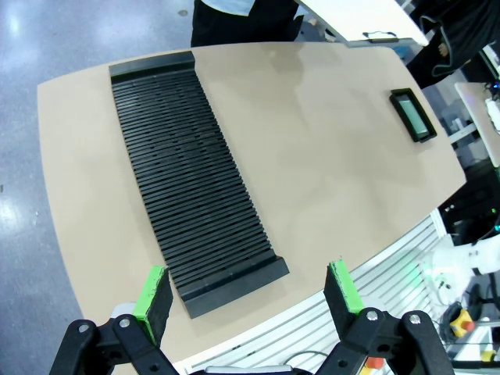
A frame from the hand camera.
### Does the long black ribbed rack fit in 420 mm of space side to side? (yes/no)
yes

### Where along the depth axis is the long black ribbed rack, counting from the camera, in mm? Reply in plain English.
Depth: 451 mm.

